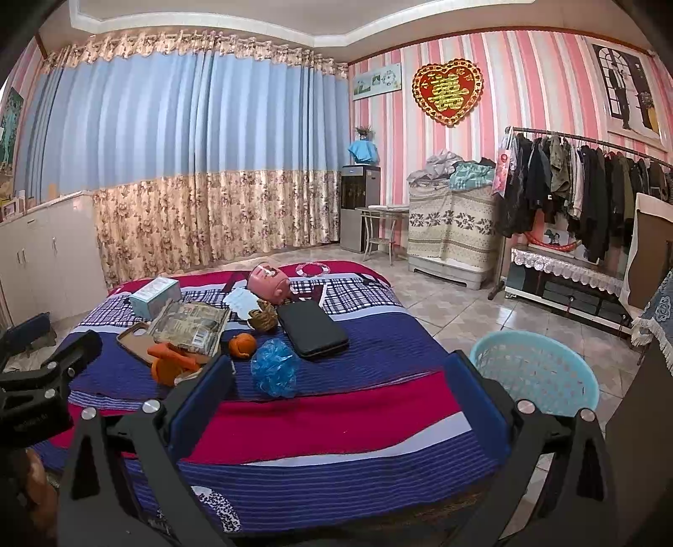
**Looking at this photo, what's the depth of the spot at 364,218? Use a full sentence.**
The range from the camera to the spot at 364,218 is 2.88 metres.

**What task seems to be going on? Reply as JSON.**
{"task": "tidying or picking up items on a bed"}

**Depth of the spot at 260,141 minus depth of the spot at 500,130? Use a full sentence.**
Behind the spot at 500,130, at a greater camera distance, sits the spot at 260,141, by 0.65 metres.

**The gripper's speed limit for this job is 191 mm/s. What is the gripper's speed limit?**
The gripper's speed limit is 191 mm/s.

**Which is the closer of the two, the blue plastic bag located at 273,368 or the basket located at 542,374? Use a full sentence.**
In this photo, of the blue plastic bag located at 273,368 and the basket located at 542,374, the one closer to the camera is the blue plastic bag.

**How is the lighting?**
Bright and fairly even indoors.

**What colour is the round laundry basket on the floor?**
The laundry basket is light blue.

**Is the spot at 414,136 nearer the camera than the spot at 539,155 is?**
No

